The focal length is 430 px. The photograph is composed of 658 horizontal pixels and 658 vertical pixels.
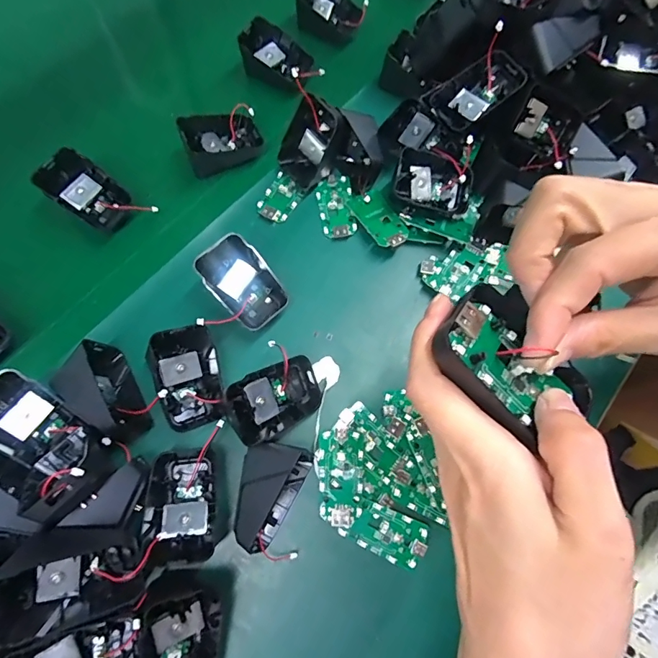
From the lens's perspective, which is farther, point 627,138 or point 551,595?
point 627,138

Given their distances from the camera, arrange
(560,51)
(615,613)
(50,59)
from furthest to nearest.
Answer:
1. (50,59)
2. (560,51)
3. (615,613)

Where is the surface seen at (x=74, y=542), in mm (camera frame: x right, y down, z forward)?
(-137, 115, 228)

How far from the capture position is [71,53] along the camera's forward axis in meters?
0.767

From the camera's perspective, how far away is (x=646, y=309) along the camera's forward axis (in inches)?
6.54

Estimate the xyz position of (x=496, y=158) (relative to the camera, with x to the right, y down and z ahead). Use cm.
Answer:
(13.6, -13.9, 34.7)

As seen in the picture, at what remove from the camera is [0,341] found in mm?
325

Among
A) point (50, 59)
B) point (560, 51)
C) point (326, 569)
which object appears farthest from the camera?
point (50, 59)

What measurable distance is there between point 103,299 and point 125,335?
0.056 m

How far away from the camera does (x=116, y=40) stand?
78.0 centimetres

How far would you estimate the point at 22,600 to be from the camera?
21.8cm

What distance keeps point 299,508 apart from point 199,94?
35.27 inches

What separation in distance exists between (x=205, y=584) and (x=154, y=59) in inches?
35.90

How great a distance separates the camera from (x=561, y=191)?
0.513 feet

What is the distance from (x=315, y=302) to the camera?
34.9 cm

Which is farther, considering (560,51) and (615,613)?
(560,51)

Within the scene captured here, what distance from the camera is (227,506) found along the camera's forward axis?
29.4cm

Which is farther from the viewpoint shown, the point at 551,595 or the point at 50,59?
the point at 50,59

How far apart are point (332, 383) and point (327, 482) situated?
7.1 centimetres

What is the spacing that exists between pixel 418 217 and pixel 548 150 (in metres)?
0.131

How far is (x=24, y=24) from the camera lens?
0.706 metres

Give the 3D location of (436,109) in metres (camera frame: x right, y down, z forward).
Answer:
(0.089, -0.182, 0.351)

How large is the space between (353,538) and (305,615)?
5.9 cm
